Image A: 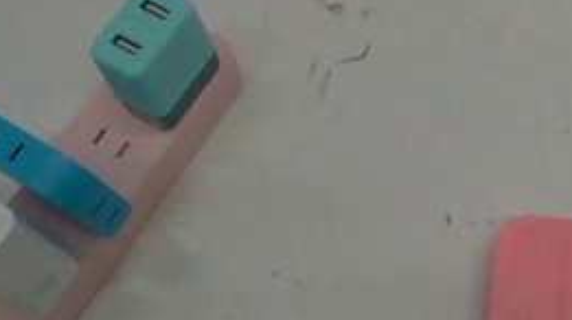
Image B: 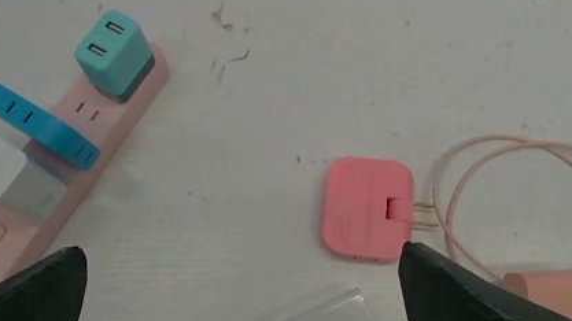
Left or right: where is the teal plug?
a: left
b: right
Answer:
a
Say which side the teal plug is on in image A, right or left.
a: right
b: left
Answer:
b
